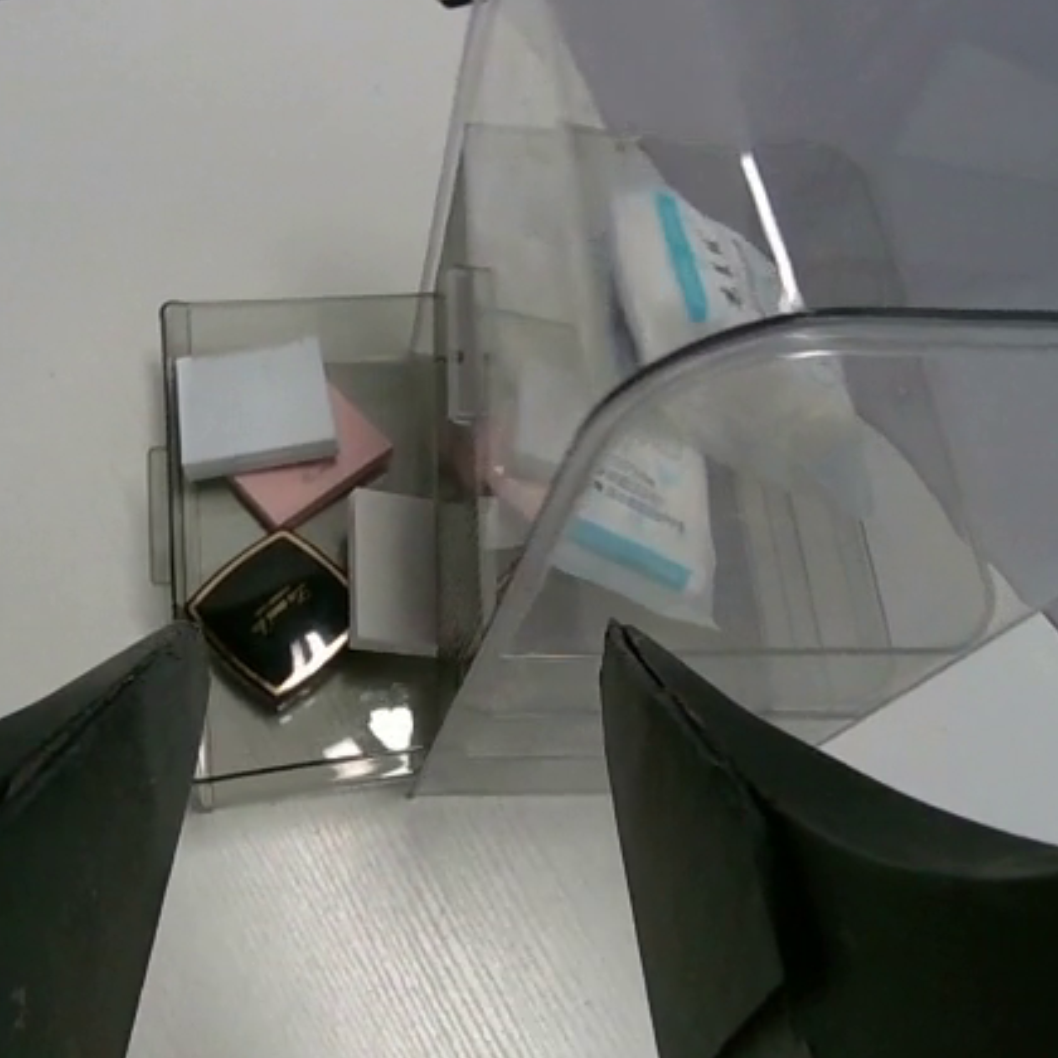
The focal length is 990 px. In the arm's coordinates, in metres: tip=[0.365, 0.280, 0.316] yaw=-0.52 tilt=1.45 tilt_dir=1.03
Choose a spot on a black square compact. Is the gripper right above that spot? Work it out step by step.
Black square compact: pixel (273, 618)
Going straight down, the gripper lands at: (313, 963)
Gap right in the image ≈ -0.029 m
Gap up in the image ≈ 0.138 m
Image right, in the arm's axes = (cos(yaw), sin(yaw)) = (cos(-0.52), sin(-0.52)) = (0.868, -0.497)
Image up, in the arm's axes = (-sin(yaw), cos(yaw)) = (0.497, 0.868)
Move = gap right * image right + gap up * image up = -0.029 * (0.868, -0.497) + 0.138 * (0.497, 0.868) = (0.043, 0.134) m
New position = tip + move = (0.365, 0.280) + (0.043, 0.134) = (0.408, 0.414) m
Distance to move = sqrt(0.043^2 + 0.134^2) = 0.141 m
Lined up (within 0.02 m)? 0.141 >= 0.02, so no
